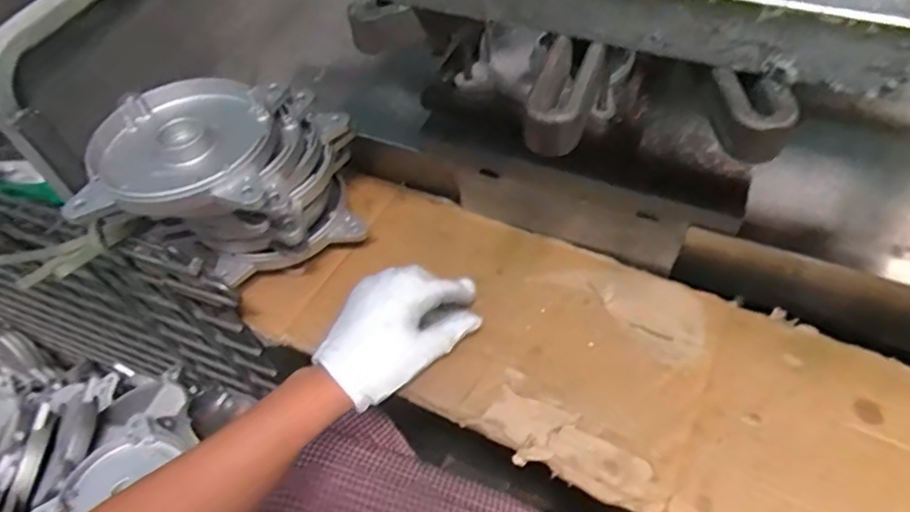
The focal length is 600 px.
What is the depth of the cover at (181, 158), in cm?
47.3
